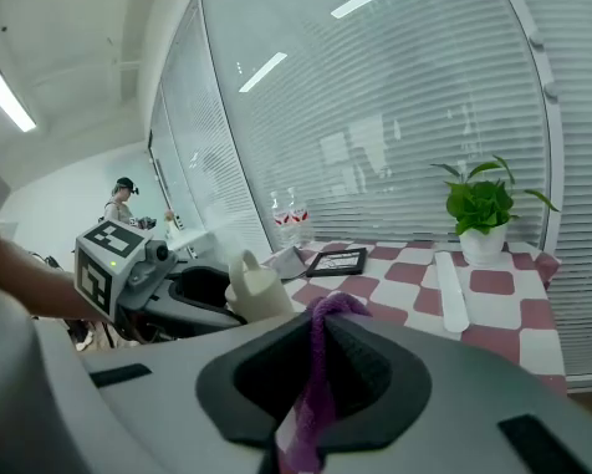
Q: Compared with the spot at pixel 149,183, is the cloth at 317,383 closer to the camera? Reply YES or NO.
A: YES.
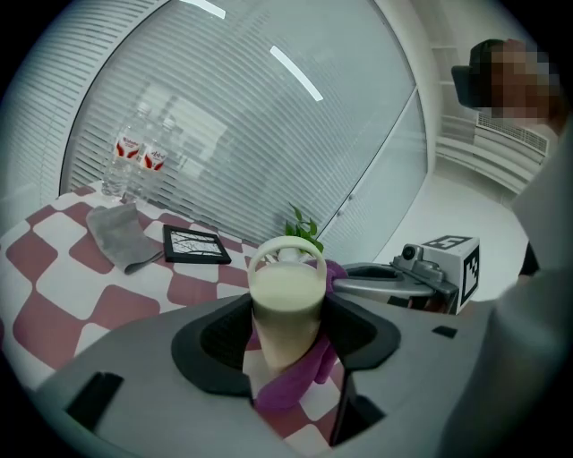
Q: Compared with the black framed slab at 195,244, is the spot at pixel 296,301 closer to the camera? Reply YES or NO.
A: YES.
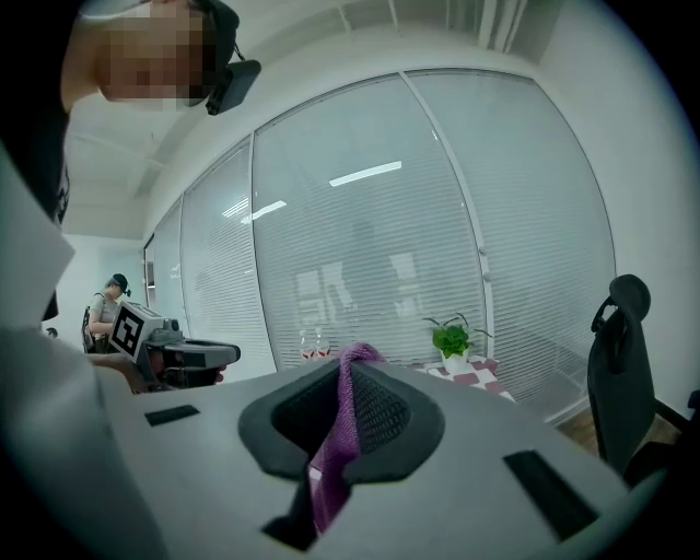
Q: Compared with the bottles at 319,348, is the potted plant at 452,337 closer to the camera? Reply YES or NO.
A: YES.
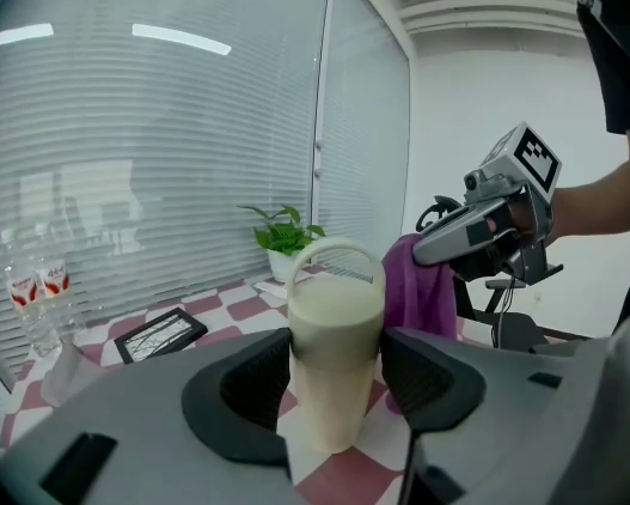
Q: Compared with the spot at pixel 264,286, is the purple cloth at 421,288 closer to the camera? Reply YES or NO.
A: YES.
